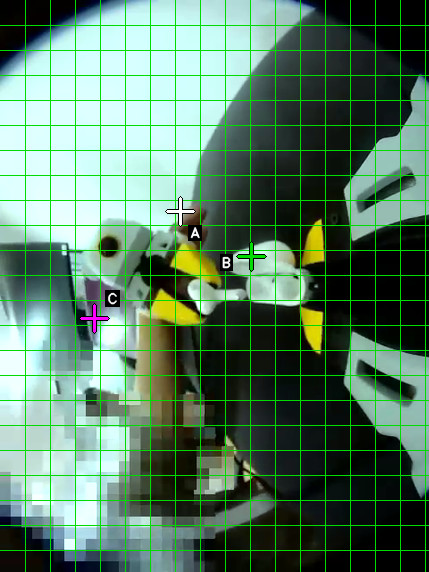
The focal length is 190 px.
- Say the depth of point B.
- approx. 103 mm
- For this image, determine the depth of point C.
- approx. 620 mm
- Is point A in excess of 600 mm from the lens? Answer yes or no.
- yes
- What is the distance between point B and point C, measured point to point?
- approx. 730 mm
